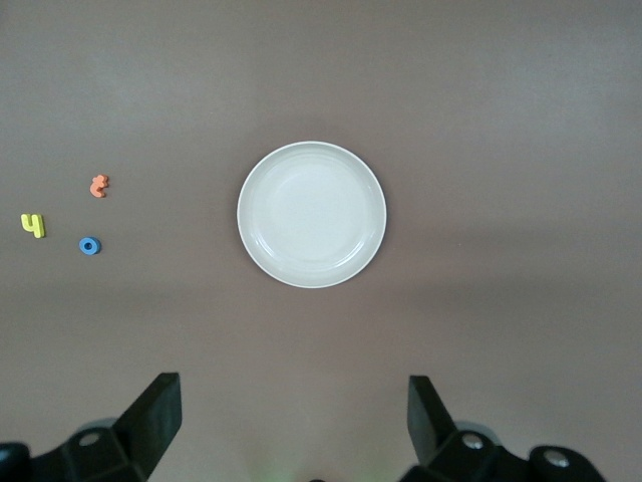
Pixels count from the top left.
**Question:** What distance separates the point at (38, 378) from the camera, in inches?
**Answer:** 23.9 in

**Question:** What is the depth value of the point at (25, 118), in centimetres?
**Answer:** 51.2 cm

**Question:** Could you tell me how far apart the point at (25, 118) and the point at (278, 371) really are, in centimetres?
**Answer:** 49.7 cm

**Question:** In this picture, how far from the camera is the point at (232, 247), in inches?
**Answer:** 21.8 in

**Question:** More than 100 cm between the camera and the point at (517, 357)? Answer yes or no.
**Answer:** no

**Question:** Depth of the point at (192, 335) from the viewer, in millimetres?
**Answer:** 589 mm

